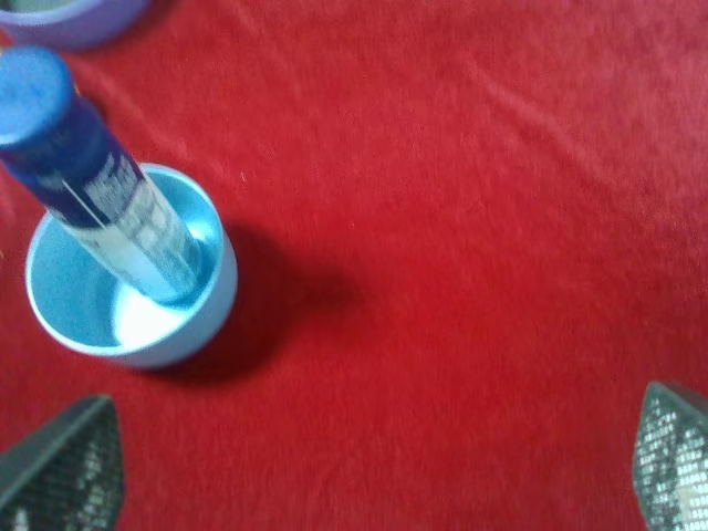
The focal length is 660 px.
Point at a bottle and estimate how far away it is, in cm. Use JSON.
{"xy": [60, 149], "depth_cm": 27.7}
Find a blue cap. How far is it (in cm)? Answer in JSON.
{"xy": [35, 77], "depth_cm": 27.2}
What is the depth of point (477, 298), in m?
0.404
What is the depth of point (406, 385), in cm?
38.8
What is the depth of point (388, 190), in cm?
43.9
